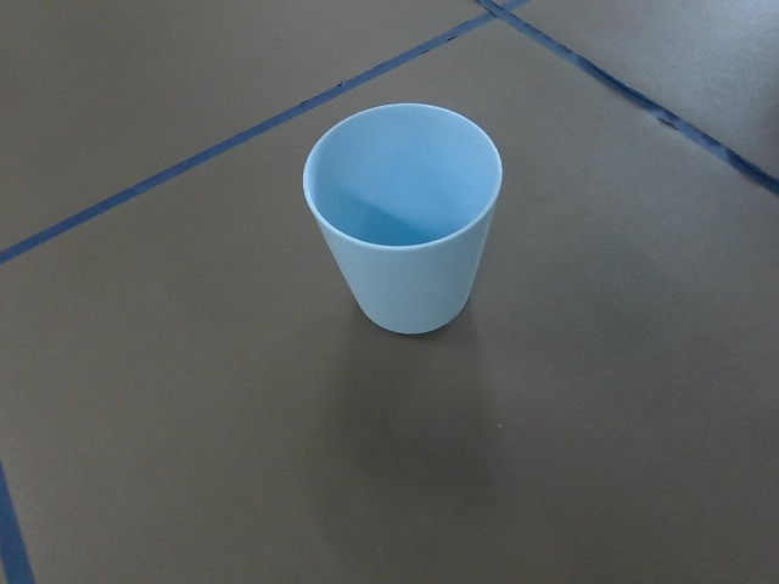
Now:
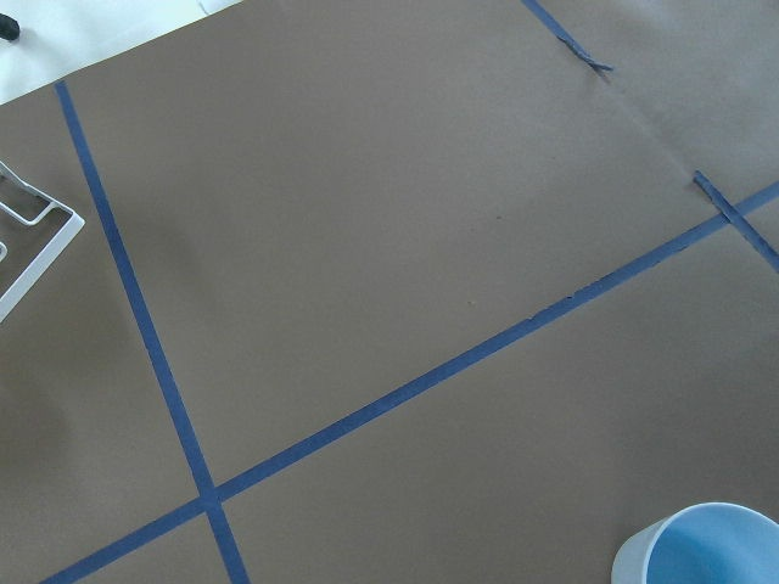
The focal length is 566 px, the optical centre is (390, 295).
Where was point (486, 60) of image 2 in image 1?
out of view
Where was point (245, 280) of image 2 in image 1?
[23, 114]
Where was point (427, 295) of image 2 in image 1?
[201, 101]
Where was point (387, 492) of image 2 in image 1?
[133, 256]
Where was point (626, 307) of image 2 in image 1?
[394, 86]
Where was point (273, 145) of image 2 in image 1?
[73, 18]
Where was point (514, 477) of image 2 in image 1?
[268, 227]
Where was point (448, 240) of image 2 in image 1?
[228, 61]
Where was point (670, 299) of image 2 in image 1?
[436, 75]
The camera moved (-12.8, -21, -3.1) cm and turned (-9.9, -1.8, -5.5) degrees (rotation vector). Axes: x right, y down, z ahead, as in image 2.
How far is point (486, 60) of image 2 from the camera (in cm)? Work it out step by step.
In image 1: out of view, so can't triangulate
Depth by eye ≈ 47.7 cm
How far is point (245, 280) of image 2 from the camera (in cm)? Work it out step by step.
In image 1: (23, 114)
Lens distortion: small
Without the rotation = (23, 114) rotated by (9.9, 1.8, 5.5) degrees = (45, -33)
Parallax in y = -33 - 280 = -313 px
Pixels from centre = -33 - 295 = -328 px
Depth = (focal length * move down - pixels from centre * move ahead) / parallax = (566 * (-21) - (-328) * (-3.1)) / (-313) = (-11886 - 1016.8) / (-313) = -12902.8 / (-313) = 41.2 cm
